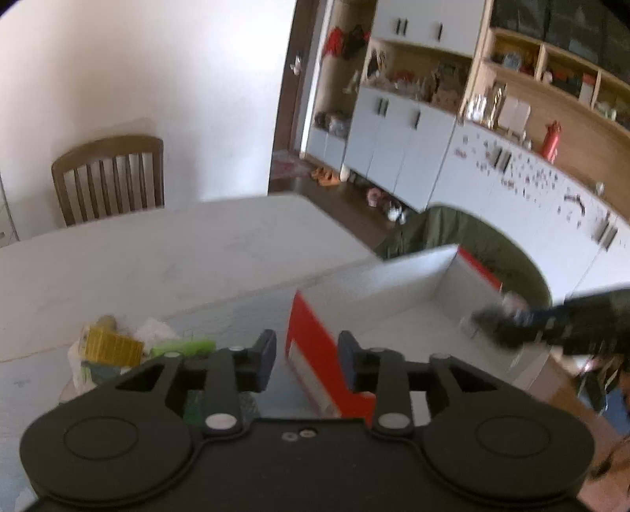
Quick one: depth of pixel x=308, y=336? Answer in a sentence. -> The depth is 271mm.
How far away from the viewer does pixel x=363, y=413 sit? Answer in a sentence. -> That's 215mm.
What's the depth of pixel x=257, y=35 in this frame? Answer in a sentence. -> It's about 921mm away.
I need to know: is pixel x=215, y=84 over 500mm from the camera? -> Yes.
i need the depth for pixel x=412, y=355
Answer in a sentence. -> Pixel x=412, y=355 sits about 372mm away.
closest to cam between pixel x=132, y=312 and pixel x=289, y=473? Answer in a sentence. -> Pixel x=289, y=473 sits closer.
